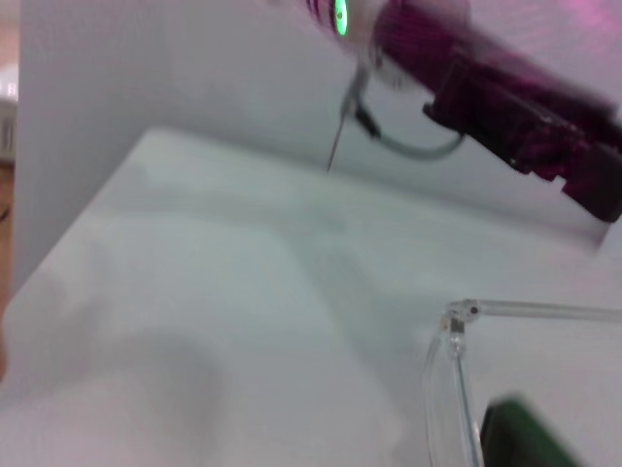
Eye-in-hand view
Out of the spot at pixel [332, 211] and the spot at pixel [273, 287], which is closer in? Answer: The spot at pixel [273, 287].
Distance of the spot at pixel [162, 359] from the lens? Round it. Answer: 38 centimeters.
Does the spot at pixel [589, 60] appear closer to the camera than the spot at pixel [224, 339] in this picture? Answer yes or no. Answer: No.
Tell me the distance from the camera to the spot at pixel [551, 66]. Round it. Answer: 72 centimeters.
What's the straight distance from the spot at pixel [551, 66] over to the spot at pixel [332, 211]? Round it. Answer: 32 centimeters.
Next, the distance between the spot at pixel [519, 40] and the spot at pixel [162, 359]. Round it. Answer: 56 centimeters.
